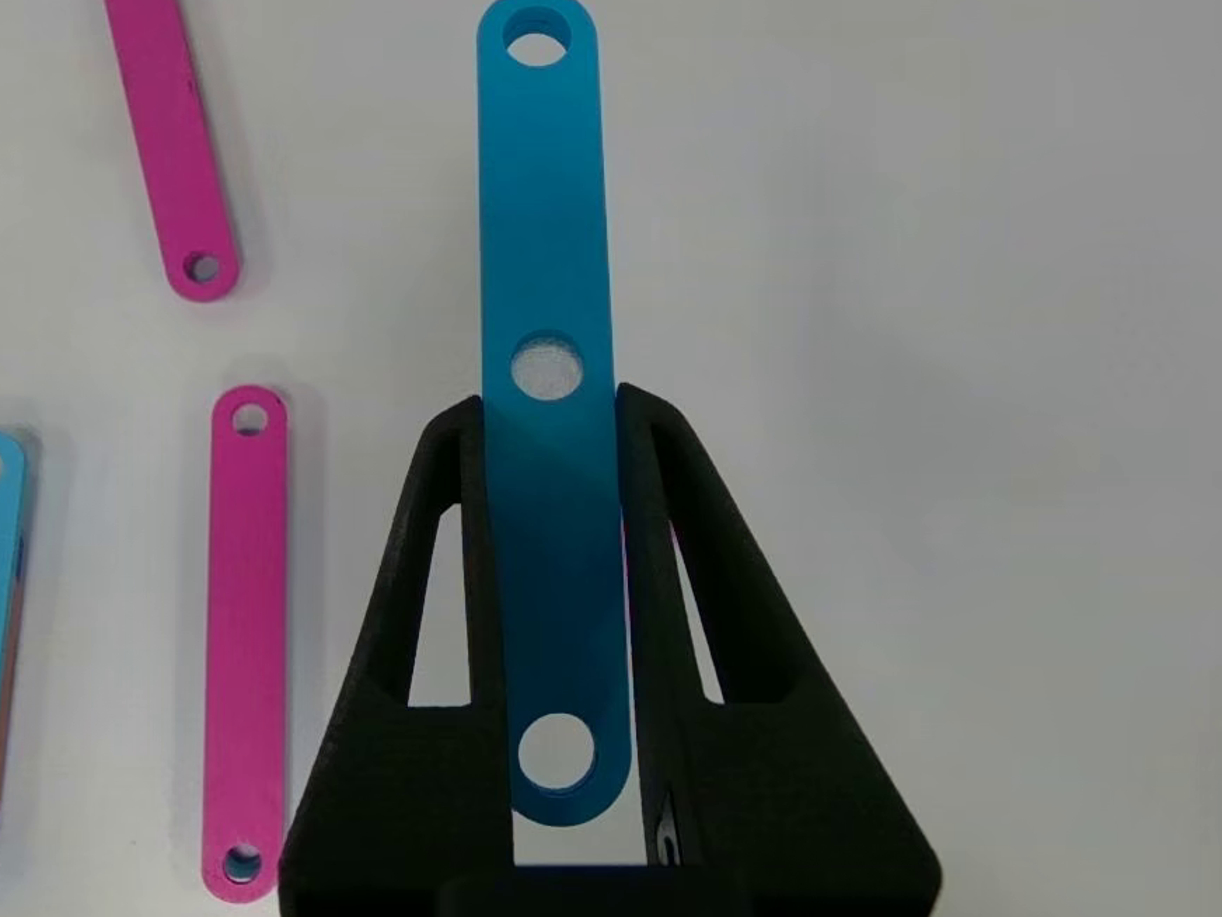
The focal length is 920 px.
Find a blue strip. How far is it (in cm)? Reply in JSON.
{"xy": [544, 226], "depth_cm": 13.8}
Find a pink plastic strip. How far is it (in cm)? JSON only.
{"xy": [164, 100], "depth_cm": 25.9}
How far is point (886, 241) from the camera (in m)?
0.291
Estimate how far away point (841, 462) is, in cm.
27.5
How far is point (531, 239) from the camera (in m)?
0.138
